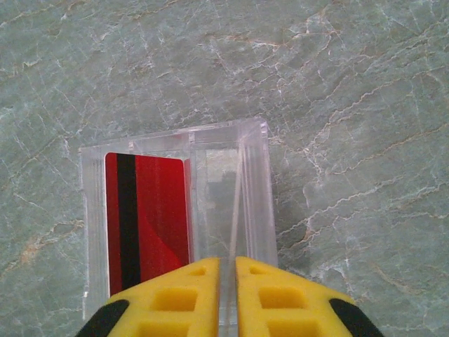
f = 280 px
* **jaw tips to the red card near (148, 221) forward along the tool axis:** 0.043 meters
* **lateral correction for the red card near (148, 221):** Left 0.040 meters
